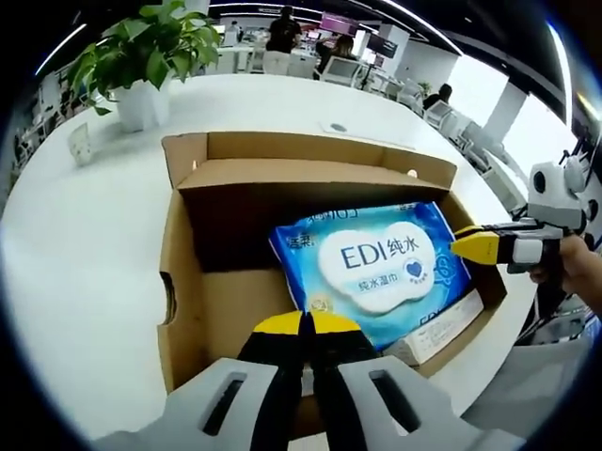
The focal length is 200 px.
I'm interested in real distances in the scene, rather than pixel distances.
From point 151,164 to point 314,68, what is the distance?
295.6cm

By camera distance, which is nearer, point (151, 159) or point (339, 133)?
point (151, 159)

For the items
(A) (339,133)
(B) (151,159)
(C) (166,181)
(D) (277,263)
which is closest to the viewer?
(D) (277,263)

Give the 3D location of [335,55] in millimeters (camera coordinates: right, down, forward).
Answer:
(324, -1979, 1711)

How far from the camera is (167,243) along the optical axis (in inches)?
3.64

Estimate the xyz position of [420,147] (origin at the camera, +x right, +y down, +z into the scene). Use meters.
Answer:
(0.352, -0.235, 0.516)

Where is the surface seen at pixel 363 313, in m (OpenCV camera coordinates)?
(0.040, 0.064, 0.128)

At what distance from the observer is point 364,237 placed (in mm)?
159

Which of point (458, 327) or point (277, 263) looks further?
point (277, 263)

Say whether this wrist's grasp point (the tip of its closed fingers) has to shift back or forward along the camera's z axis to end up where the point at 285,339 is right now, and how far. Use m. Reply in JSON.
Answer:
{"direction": "back", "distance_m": 0.048}

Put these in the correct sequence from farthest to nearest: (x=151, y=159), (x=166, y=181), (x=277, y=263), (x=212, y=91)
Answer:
(x=212, y=91), (x=151, y=159), (x=166, y=181), (x=277, y=263)

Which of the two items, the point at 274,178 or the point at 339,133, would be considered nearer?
the point at 274,178

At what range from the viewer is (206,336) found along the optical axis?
0.131 m

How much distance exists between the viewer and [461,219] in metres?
0.187

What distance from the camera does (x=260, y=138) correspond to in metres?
0.254

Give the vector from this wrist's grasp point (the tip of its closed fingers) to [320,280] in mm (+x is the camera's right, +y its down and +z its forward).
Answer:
(11, -10, 13)

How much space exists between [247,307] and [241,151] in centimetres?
20.2

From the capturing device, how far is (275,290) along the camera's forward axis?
0.177 m

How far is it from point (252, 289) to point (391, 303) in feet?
0.397

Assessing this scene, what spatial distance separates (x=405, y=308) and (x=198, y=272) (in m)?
0.173

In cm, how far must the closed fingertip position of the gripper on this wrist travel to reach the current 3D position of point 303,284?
1.4

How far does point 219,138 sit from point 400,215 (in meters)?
0.242

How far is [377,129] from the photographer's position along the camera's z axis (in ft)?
1.640

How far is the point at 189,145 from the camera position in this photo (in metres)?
0.154

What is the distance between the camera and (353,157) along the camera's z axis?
0.311 meters

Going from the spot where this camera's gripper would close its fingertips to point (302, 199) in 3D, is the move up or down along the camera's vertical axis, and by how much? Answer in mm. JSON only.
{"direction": "up", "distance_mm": 69}

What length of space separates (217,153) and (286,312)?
21.9 cm
